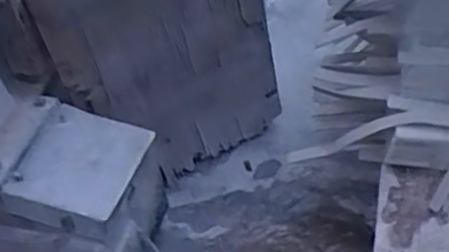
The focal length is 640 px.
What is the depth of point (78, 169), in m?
1.315
